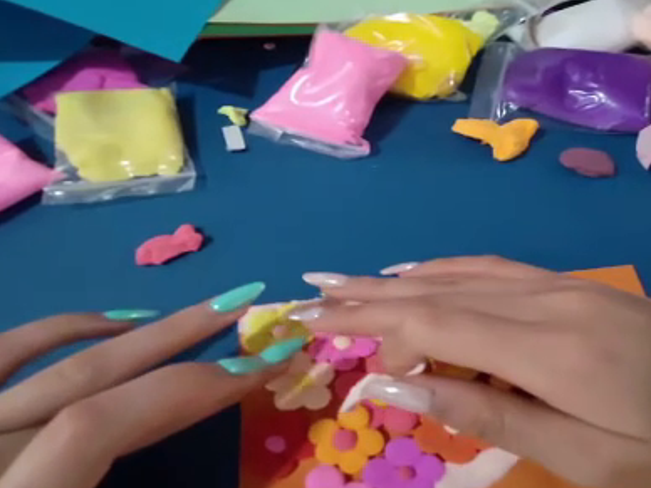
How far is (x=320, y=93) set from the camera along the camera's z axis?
227 millimetres

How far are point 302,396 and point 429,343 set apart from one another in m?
0.068

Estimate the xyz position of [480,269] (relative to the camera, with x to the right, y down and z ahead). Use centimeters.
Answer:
(5.3, 1.1, 17.5)

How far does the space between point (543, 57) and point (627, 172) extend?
8.5 cm

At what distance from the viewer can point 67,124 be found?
0.253 metres

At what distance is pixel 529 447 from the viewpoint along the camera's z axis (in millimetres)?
129

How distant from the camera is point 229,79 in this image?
0.279m

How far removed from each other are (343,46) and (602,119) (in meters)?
0.126

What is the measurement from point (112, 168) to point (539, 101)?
7.77 inches

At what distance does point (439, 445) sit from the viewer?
6.64 inches

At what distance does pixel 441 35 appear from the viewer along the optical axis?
0.235 metres

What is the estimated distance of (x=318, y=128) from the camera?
0.762 feet

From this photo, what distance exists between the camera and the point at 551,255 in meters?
0.198

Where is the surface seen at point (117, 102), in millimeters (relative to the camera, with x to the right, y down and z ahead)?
(-96, -90, 260)

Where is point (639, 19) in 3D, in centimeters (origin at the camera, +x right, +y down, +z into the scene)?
(15.0, -14.2, 22.7)

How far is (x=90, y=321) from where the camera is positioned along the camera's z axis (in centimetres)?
16.7
